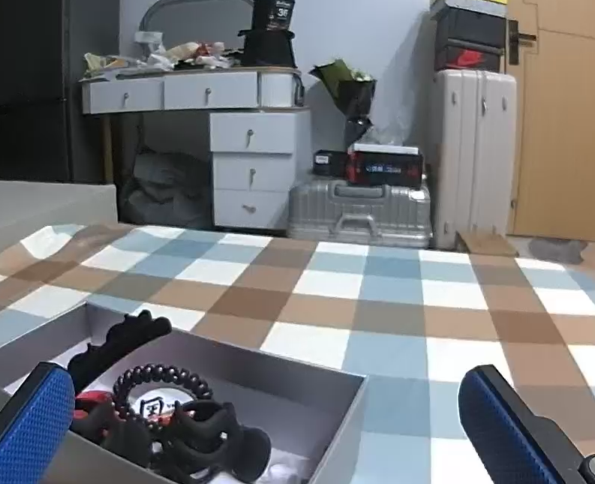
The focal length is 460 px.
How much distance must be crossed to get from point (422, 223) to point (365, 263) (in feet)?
3.241

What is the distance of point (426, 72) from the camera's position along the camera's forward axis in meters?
1.970

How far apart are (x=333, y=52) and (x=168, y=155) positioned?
91.7cm

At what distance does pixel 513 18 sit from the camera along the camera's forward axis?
71.18 inches

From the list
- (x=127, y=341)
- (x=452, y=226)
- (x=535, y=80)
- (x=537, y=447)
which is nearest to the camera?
(x=537, y=447)

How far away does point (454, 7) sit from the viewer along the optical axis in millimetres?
1511

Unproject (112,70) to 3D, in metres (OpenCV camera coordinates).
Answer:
(-0.802, -0.754, 1.815)

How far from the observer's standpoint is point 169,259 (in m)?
0.534

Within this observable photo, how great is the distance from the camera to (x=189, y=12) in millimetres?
2007

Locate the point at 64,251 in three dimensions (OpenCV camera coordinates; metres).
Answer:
(-0.299, 0.013, 0.544)

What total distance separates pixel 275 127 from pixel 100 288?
137.0 centimetres

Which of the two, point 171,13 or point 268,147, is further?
point 171,13

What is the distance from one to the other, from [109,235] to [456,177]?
131.7 cm

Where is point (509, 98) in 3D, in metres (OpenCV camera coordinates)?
(0.763, -0.503, 1.473)

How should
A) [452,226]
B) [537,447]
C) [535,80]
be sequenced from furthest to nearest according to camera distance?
[535,80] > [452,226] > [537,447]

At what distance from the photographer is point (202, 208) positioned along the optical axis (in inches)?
79.10

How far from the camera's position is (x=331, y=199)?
1508 mm

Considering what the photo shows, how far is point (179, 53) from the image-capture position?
1.810 metres

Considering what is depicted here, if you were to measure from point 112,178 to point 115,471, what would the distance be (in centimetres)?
212.7

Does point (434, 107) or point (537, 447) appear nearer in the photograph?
point (537, 447)

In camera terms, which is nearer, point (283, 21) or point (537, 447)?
point (537, 447)

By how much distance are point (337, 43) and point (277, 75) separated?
19.31 inches

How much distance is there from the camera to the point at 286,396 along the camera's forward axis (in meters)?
0.229
